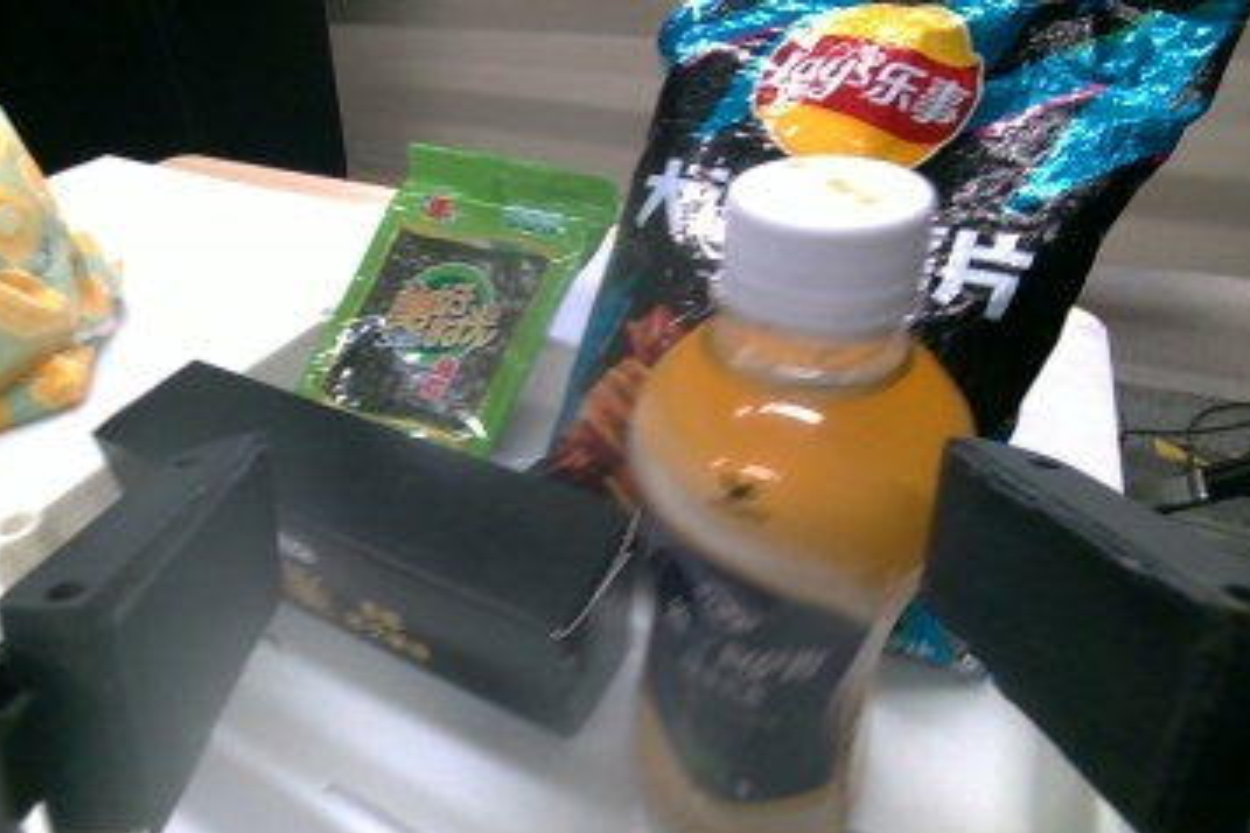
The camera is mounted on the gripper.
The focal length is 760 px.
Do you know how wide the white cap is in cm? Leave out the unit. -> 2.9
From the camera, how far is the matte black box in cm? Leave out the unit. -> 20.9
